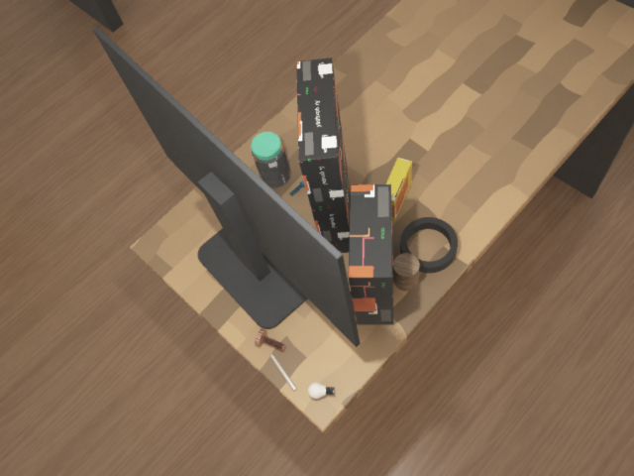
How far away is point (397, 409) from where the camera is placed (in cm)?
161.3

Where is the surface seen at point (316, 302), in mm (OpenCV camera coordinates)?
(-1, 100, 936)

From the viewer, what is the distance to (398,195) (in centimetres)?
107.2

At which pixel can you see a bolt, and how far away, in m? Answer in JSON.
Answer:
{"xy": [267, 340], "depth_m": 1.020}

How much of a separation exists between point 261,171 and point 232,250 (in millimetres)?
158

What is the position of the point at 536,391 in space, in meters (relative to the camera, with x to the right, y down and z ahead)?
(0.577, 0.402, 1.590)

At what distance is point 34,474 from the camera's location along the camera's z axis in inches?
64.99

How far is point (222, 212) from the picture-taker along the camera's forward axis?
0.88m

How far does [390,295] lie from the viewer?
35.68 inches

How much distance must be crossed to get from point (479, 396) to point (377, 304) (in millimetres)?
802

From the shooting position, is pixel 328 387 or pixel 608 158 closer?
pixel 328 387

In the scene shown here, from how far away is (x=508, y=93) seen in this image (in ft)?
4.00

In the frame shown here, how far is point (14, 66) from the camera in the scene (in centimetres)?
239.6

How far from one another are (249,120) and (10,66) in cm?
104.8

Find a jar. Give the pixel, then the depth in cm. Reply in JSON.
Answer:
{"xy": [270, 159], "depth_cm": 109.8}

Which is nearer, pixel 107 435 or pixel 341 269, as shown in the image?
pixel 341 269

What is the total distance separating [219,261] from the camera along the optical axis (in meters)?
1.11

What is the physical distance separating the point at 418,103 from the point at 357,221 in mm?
446

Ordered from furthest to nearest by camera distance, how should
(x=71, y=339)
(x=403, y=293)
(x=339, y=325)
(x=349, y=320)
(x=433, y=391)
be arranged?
(x=71, y=339) → (x=433, y=391) → (x=403, y=293) → (x=339, y=325) → (x=349, y=320)
